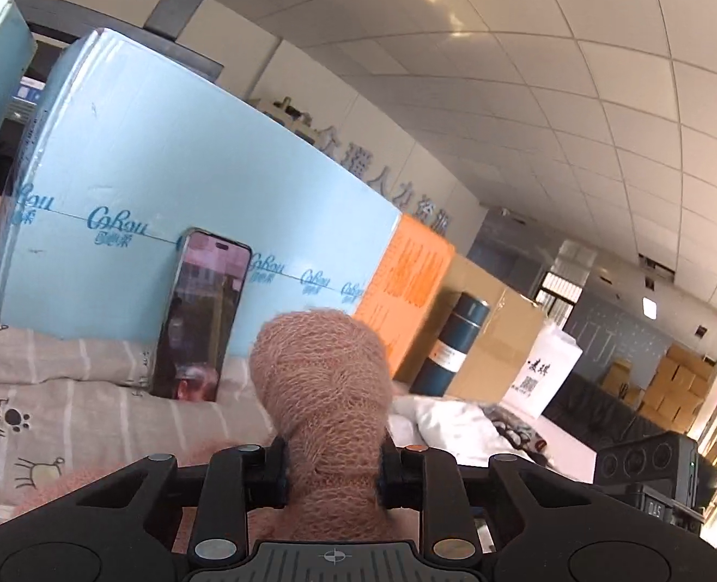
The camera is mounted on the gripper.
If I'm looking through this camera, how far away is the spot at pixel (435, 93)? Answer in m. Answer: 3.56
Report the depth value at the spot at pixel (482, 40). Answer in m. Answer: 2.33
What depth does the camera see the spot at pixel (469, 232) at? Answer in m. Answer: 6.41
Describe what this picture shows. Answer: A black gripper holds a fuzzy pink knitted item above a striped, cartoon-print cloth, with a phone propped against a light blue box and more boxes in the room behind.
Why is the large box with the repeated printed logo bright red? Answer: It isn't red; the large box with the repeated logo is light blue.
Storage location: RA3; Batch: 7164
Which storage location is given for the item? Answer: The storage location given is RA3.
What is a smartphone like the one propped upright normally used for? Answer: It is normally used for making calls, sending messages and running apps.
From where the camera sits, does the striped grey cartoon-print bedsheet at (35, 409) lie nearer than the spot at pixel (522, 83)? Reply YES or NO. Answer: YES
